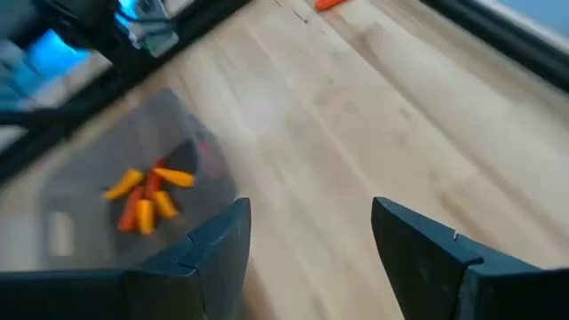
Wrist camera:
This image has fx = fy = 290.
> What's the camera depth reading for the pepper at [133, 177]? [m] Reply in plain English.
Estimated at 0.37m.
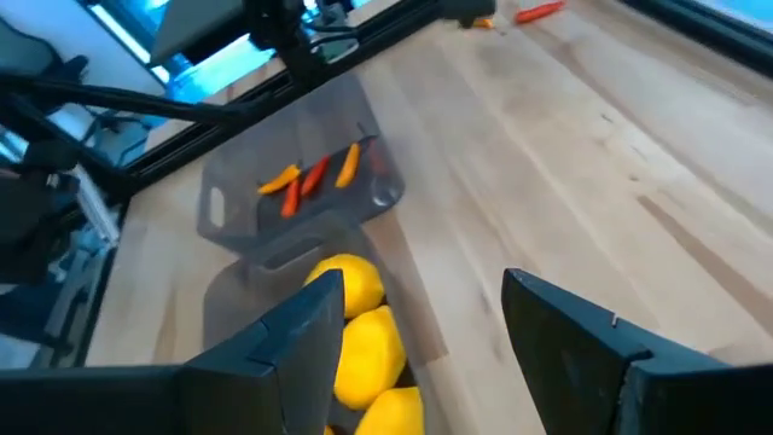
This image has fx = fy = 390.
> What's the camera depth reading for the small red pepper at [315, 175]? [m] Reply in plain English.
Estimated at 0.45m.
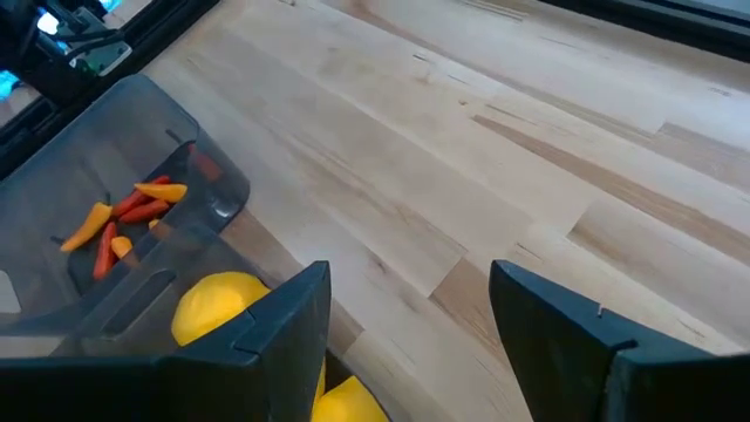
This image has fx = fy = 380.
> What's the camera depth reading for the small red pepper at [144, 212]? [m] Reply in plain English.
Estimated at 0.35m.
